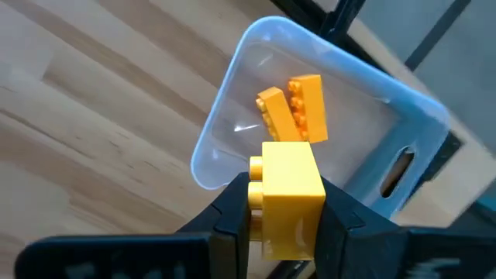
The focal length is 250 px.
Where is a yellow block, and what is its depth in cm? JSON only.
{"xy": [288, 194], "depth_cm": 7.9}
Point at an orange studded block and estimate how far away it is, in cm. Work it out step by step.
Location: (304, 84)
Edge pixels: (303, 75), (312, 142)
Apparent size = √((312 - 303)² + (142 - 75)²) = 68 px
Real size ≈ 6.5 cm
Distance from the camera = focal length · real size / apparent size = 250 · 6.5 / 68 = 23.9 cm
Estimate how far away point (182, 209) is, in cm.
29.3
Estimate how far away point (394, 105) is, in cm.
27.6
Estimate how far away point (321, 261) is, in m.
0.078
